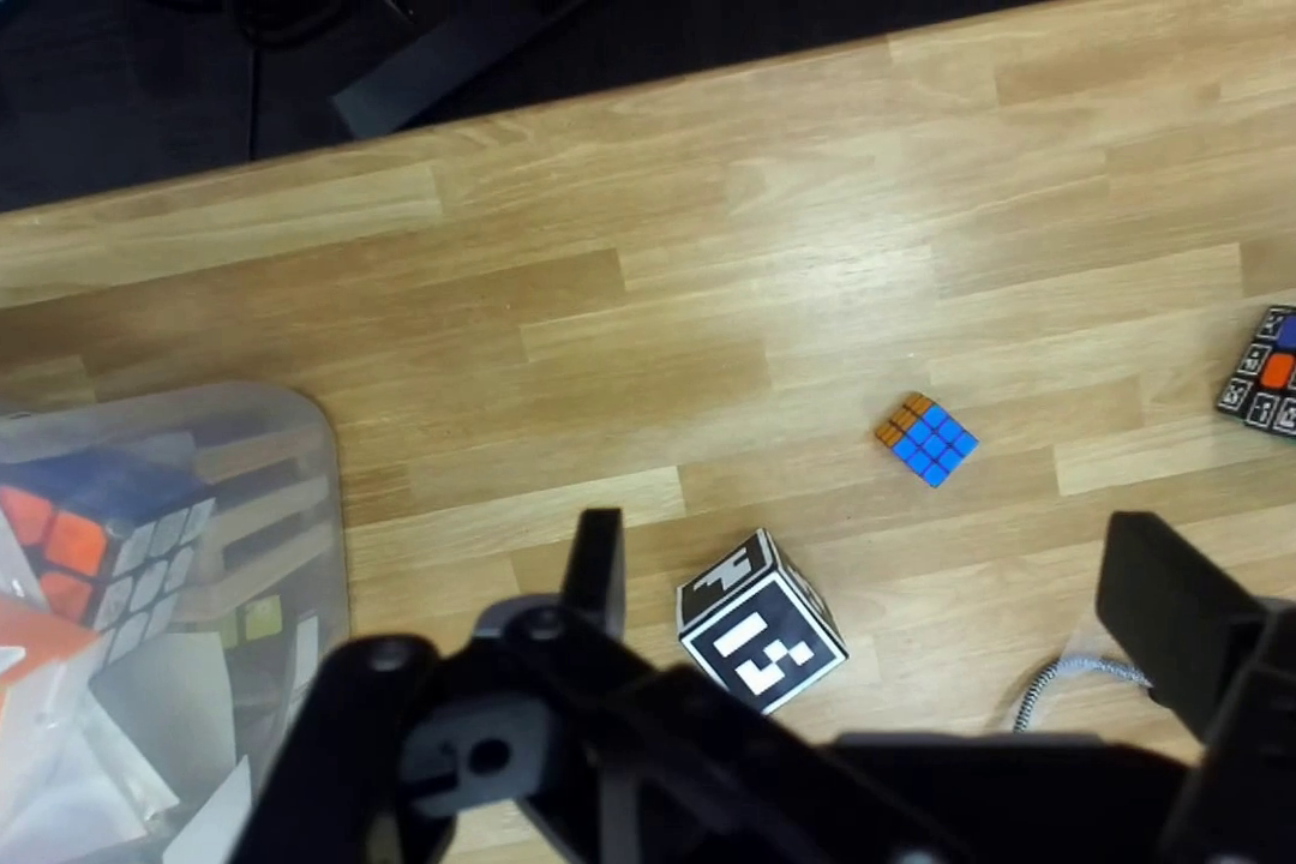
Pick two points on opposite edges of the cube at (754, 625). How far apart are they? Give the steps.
True size: about 7.2 cm
Opposite edges: (711, 566), (802, 690)
Size in pixels = sqrt((802 - 711)^2 + (690 - 566)^2) = 154 px
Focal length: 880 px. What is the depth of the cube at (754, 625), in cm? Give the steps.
Depth = focal length * true size / size in pixels = 880 * 7.2 / 154 = 41.1 cm
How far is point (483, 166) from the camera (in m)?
0.404
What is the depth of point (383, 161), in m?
0.403
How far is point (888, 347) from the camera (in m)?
0.427
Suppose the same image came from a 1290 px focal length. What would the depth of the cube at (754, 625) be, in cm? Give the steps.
Depth = focal length * true size / size in pixels = 1290 * 7.2 / 154 = 60.3 cm
